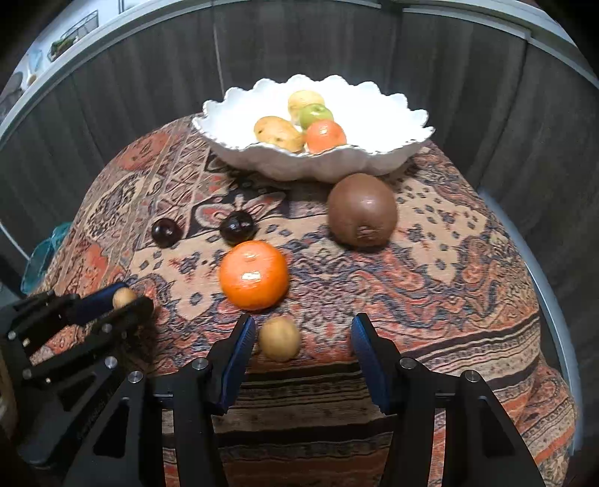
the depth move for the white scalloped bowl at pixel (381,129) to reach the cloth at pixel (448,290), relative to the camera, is closer
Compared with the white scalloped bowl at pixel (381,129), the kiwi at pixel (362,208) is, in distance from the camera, closer.
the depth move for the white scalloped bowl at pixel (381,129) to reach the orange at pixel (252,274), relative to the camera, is closer
